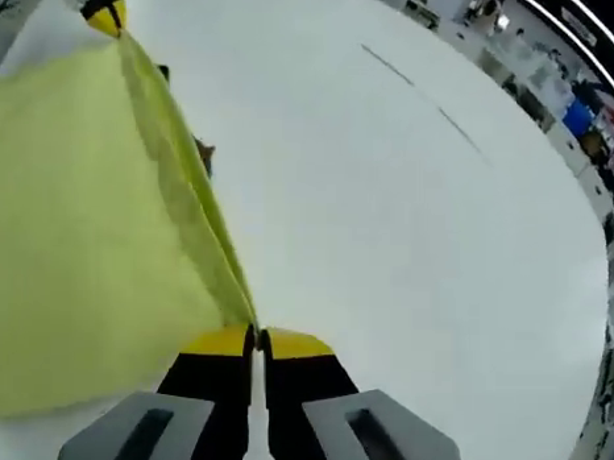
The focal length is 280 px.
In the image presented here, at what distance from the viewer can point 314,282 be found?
0.522 feet

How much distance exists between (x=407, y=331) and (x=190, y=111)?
23.0 cm

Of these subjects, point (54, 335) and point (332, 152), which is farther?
point (332, 152)

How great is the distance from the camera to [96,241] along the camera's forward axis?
0.400 ft

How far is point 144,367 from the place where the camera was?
0.11 meters

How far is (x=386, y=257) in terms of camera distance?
0.18 metres

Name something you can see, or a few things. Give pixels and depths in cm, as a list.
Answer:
- table (395, 216): 20.6 cm
- garment (79, 243): 11.7 cm

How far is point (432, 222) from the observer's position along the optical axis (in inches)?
8.52

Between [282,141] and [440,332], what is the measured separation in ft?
0.60

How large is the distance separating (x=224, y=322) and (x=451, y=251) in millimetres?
178

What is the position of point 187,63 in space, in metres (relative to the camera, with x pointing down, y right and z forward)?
(-0.175, -0.120, 0.237)

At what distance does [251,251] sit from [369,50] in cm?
41.6

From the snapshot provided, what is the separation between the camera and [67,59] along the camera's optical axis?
0.18 m

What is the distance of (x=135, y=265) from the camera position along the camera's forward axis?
125 millimetres

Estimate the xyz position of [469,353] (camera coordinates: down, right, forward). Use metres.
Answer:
(0.091, 0.122, 0.165)

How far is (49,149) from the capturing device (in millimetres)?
135

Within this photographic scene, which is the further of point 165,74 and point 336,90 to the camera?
point 336,90

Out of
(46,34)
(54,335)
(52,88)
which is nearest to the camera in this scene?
(54,335)
